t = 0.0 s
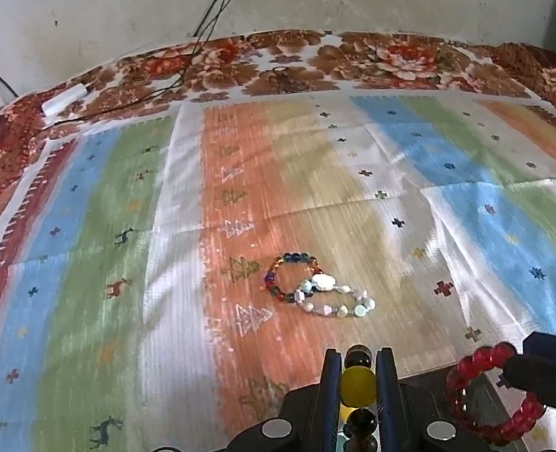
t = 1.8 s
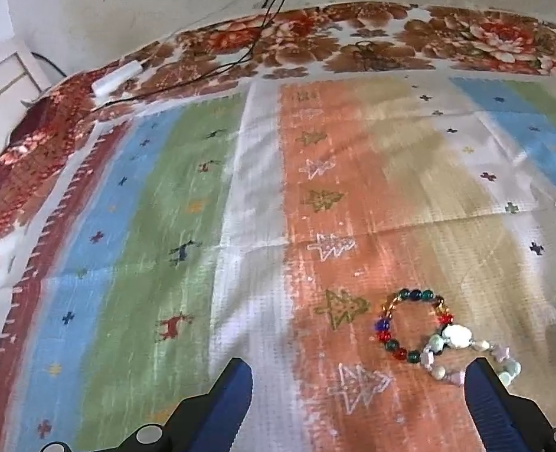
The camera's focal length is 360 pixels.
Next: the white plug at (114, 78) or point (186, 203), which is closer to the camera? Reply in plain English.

The nearer one is point (186, 203).

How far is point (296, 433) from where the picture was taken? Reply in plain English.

That's 20.4cm.

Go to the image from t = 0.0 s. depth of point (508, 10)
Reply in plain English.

Looks like 95.1cm.

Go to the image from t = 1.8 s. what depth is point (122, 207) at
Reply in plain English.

About 44.0cm.

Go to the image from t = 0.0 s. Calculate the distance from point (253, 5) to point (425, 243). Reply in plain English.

Best guess: 92.6cm.

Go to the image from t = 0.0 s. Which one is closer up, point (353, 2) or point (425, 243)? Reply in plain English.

Should be point (425, 243).

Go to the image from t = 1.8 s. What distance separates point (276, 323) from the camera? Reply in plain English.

27.3cm.

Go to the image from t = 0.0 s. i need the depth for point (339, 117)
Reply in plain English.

Roughly 67.5cm.

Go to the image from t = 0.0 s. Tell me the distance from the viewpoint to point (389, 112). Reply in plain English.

Looks like 69.9cm.

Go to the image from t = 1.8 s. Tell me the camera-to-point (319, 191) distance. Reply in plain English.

The camera is 39.1cm from point (319, 191).

